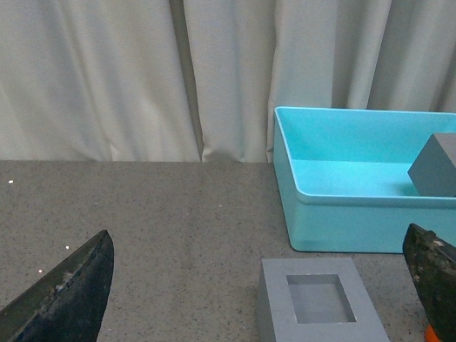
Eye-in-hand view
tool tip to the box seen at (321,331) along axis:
9.8 centimeters.
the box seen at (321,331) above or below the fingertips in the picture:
Below.
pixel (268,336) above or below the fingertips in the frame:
Below.
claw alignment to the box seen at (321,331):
Right: 7.0 centimeters, down: 17.9 centimeters.
